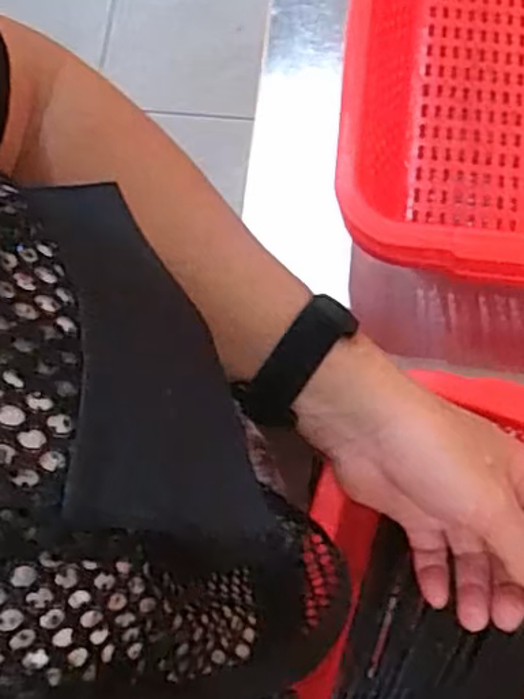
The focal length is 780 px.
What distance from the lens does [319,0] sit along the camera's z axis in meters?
0.567

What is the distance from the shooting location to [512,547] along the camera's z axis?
1.175 feet

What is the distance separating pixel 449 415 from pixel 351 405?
0.045 metres

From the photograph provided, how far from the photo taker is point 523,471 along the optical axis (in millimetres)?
379

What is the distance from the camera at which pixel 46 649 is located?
17.3cm

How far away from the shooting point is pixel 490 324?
1.904ft

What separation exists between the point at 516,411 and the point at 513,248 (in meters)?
0.086

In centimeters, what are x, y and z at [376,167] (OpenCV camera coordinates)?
(6.6, -10.5, 43.9)

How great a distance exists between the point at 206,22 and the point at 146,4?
12.7cm

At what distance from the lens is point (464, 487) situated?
346 mm

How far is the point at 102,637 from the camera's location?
18.6cm

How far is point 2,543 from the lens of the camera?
164 mm

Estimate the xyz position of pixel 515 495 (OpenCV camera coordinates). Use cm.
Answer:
(11.7, 6.6, 35.7)

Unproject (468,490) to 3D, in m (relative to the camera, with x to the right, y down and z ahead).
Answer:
(0.092, 0.061, 0.346)

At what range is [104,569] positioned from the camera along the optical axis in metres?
0.182
